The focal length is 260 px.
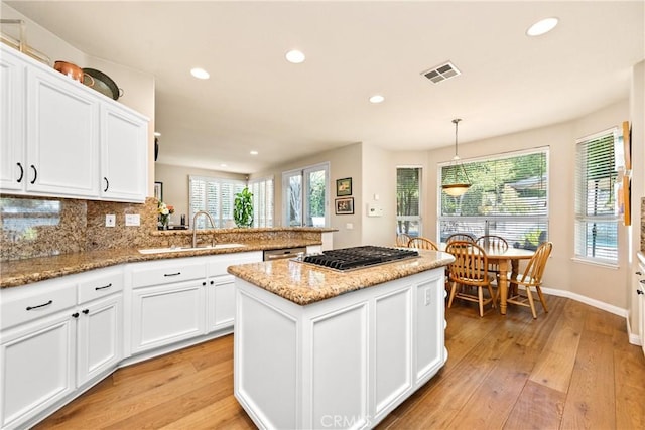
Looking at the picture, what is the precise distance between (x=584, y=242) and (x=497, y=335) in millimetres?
2314

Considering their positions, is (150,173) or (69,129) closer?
(69,129)

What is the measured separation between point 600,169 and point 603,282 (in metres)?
1.45

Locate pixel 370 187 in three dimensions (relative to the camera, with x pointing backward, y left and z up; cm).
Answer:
(-489, -89, 51)

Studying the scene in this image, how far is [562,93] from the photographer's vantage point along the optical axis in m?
2.84

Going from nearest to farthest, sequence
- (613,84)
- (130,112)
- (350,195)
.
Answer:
(130,112)
(613,84)
(350,195)

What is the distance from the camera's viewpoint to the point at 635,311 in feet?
7.89

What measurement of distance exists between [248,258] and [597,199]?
4.47 metres

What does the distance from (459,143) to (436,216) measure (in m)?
1.40

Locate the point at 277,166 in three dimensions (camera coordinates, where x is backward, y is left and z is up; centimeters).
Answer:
(-698, 119, 128)

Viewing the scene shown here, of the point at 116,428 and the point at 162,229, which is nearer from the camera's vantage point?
the point at 116,428

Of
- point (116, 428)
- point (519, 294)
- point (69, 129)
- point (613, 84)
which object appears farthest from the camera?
point (519, 294)

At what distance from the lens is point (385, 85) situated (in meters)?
2.69

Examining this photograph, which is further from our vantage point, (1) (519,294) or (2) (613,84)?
(1) (519,294)

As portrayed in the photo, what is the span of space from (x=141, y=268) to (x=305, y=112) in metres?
2.51

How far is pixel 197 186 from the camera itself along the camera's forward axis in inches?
293

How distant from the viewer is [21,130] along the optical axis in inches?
60.6

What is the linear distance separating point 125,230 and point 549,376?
3.71m

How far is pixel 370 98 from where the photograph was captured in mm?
3008

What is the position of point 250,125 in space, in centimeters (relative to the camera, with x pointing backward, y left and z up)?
(-393, 108, 134)

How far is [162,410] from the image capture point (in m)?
1.59

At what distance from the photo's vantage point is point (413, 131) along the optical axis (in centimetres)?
417

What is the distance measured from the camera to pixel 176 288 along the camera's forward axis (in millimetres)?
2215
